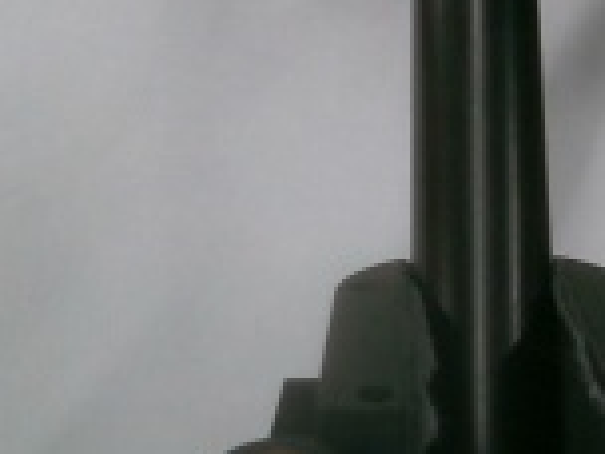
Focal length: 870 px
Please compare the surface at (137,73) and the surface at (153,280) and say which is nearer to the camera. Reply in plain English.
The surface at (153,280).

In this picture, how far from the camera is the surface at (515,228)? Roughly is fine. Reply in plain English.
Maybe 84 mm.

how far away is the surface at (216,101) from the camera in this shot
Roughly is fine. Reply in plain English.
Roughly 259 mm from the viewpoint.

